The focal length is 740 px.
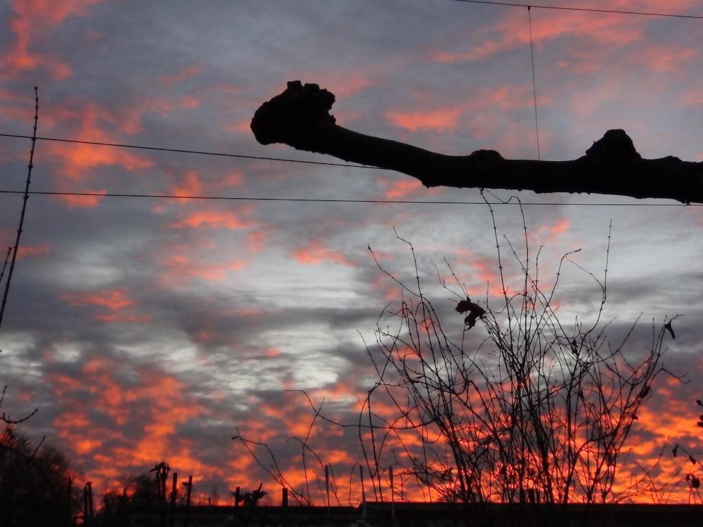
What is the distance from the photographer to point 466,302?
434cm

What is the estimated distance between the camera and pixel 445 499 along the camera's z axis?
3.75 metres

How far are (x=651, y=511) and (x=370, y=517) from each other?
2.07m

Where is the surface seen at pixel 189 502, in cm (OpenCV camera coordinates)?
(-67, 98, 302)

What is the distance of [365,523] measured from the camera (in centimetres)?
449

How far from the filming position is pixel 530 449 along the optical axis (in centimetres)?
365

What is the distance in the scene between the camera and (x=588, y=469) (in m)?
3.69

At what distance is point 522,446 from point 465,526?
482 millimetres

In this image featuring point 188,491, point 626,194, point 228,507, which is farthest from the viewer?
point 228,507

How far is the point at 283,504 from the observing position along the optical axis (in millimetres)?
3109

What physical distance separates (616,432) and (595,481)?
26 centimetres

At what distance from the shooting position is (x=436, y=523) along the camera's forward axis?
3984 mm

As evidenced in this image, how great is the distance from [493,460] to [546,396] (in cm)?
48

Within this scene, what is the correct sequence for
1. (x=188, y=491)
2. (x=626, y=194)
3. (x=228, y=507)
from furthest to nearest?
(x=228, y=507)
(x=626, y=194)
(x=188, y=491)

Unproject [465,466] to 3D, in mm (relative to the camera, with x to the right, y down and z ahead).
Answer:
(565, 1013, 3662)

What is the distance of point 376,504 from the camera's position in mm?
4297

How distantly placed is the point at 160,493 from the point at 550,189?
2300 mm

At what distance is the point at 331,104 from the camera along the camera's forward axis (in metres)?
3.59

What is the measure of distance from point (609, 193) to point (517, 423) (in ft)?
4.02

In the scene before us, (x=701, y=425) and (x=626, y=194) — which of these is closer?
(x=626, y=194)

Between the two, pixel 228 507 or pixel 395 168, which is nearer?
pixel 395 168

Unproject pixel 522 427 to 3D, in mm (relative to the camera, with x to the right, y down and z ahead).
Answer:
(855, 820, 3672)

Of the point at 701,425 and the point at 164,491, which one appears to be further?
the point at 701,425
